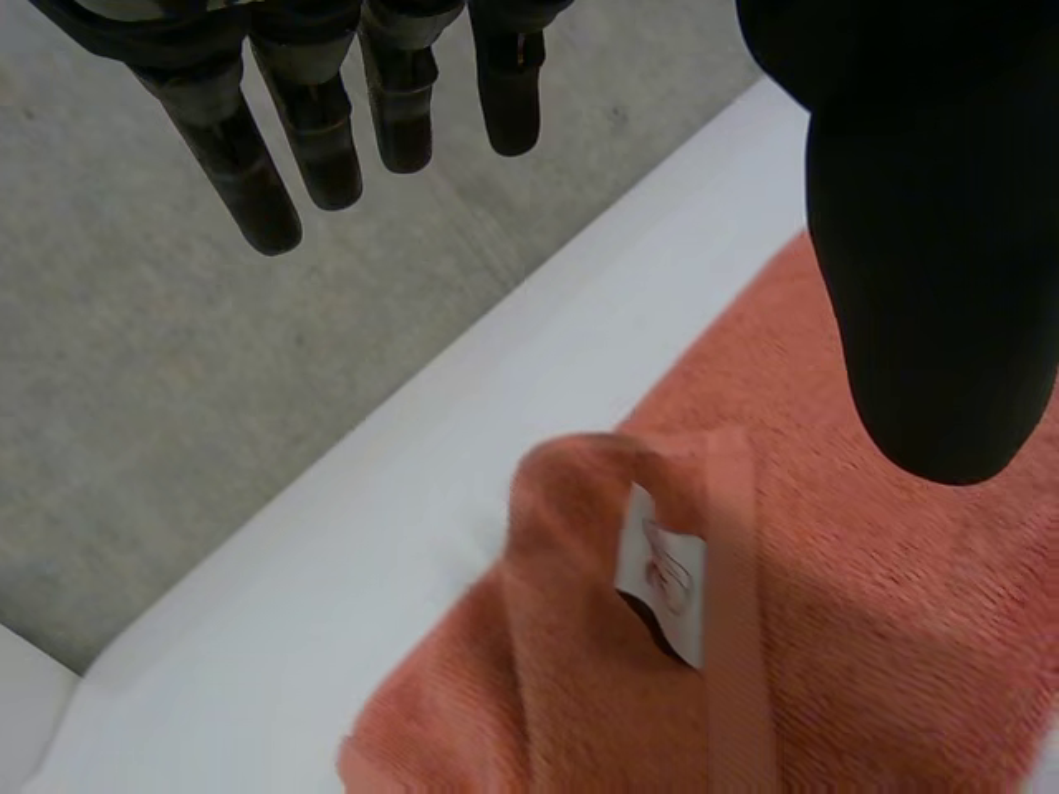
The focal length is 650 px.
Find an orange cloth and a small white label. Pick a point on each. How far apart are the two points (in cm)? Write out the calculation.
Orange cloth: at (498, 707), depth ≈ 22.2 cm
Small white label: at (659, 561), depth ≈ 23.6 cm
Difference across the image ≈ 7.4 cm
Depth difference = 23.6 - 22.2 = 1.4 cm
Distance = √(difference across the image² + depth difference²) = √(7.4² + 1.4²) = 7.5 cm
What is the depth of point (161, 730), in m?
0.383
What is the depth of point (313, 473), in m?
0.625
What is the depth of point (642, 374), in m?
0.361
